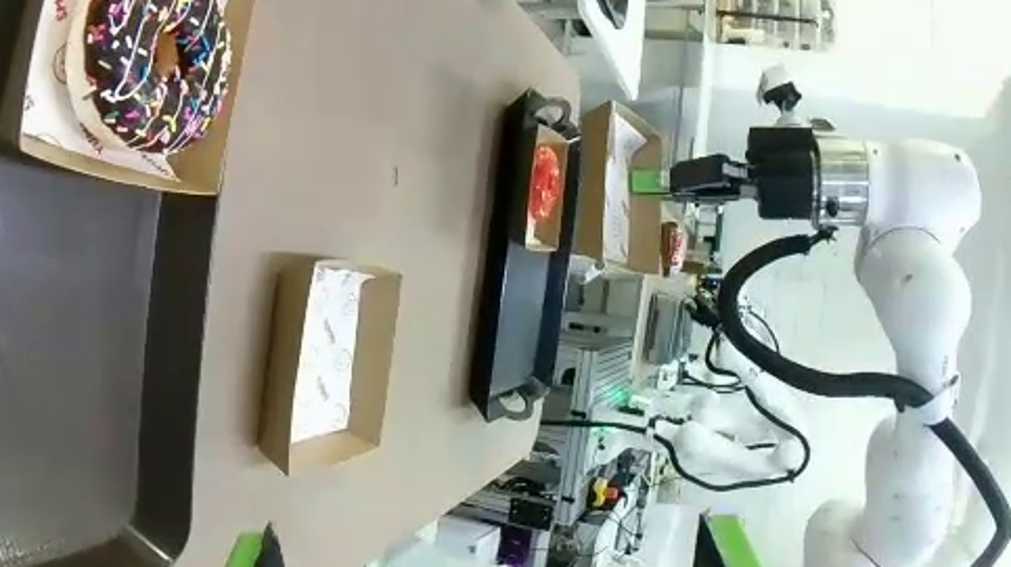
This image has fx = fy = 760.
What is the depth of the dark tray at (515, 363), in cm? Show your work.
Actual size ≈ 40.2 cm
Opposite edges: (507, 417), (546, 99)
Apparent size = sqrt((546 - 507)^2 + (417 - 99)^2) = 320 px
Depth = focal length * actual size / apparent size = 760 * 40.2 / 320 = 95.5 cm
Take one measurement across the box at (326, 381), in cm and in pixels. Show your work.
Actual size ≈ 15.1 cm
Opposite edges: (316, 466), (341, 261)
Apparent size = sqrt((341 - 316)^2 + (466 - 261)^2) = 207 px
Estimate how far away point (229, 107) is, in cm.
36.8
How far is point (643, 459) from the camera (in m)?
2.673
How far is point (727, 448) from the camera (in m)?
2.535
